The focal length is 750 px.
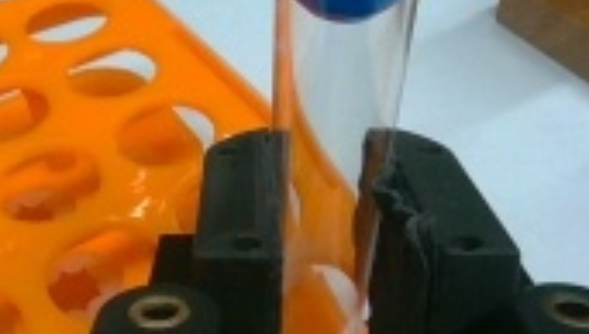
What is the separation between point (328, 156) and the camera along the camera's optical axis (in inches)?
2.94

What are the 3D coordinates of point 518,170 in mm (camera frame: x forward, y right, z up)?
(199, 58, -1)

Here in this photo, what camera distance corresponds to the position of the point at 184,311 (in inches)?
2.77

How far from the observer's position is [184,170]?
0.422 feet

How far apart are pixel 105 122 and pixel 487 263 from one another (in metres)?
0.084

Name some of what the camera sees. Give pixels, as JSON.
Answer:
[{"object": "clear test tube", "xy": [346, 70]}]

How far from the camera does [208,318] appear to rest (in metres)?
0.069

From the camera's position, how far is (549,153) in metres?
0.204

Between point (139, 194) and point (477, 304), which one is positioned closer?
point (477, 304)

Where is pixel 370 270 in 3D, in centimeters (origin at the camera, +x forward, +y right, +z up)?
(8.7, 0.9, -1.2)

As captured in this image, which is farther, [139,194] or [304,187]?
[139,194]

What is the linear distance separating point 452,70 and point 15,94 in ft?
0.440

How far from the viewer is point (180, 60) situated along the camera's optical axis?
15.0 centimetres

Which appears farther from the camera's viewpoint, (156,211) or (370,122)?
(156,211)

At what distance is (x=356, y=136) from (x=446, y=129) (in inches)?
5.59

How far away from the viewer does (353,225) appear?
8.1cm

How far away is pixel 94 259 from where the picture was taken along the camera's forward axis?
114 mm
